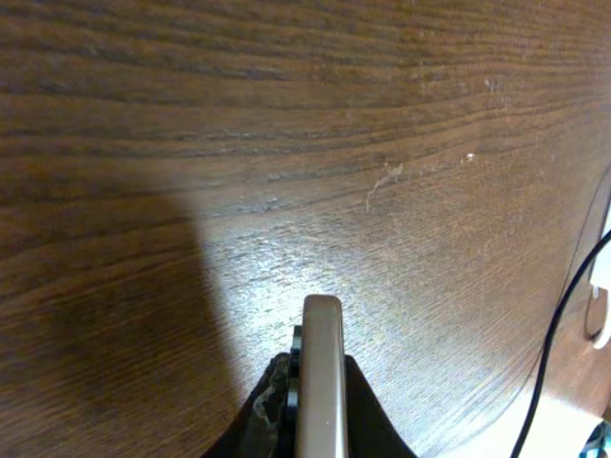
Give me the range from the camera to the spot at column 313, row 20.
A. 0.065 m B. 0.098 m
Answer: B
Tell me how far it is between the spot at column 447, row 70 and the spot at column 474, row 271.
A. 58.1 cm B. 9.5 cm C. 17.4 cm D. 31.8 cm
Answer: B
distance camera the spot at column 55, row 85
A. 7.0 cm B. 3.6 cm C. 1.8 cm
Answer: A
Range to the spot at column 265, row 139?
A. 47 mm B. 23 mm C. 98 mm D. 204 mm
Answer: C
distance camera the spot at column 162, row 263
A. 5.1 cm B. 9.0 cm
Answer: B
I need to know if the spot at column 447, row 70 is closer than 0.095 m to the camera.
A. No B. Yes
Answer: A
